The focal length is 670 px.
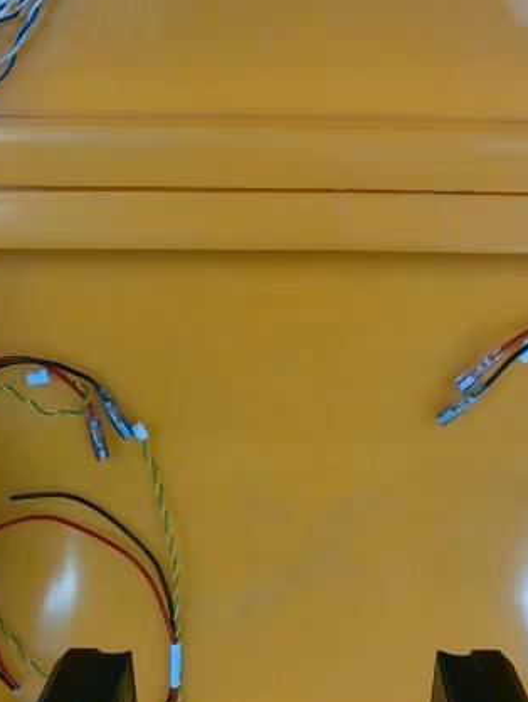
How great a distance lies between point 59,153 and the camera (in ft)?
0.554

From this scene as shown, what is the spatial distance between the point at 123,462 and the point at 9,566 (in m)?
0.071

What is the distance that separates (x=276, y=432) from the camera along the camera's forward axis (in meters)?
0.258

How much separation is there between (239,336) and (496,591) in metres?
0.154

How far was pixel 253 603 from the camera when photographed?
283mm

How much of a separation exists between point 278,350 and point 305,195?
88mm

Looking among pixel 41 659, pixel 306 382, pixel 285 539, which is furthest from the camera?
pixel 41 659

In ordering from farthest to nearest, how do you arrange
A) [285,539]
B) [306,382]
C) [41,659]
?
1. [41,659]
2. [285,539]
3. [306,382]

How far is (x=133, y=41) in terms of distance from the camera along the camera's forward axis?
22.0 cm

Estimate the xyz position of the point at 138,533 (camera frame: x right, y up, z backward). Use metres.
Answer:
(-0.051, -0.075, -0.274)

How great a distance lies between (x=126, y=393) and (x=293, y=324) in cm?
6.9

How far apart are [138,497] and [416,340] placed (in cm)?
12.7

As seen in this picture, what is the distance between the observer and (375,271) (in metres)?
0.238

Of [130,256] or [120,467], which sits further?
[120,467]

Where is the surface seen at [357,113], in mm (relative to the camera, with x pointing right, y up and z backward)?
(32, 81, -223)

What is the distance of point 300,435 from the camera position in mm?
258

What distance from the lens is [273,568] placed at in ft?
0.909

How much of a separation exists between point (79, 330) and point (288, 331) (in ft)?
0.254

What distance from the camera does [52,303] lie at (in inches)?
9.69

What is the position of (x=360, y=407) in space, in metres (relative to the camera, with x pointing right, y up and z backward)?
(0.037, -0.022, -0.253)

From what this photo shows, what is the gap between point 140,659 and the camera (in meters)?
0.294

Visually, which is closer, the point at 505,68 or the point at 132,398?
the point at 505,68

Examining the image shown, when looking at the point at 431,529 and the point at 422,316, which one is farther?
the point at 431,529
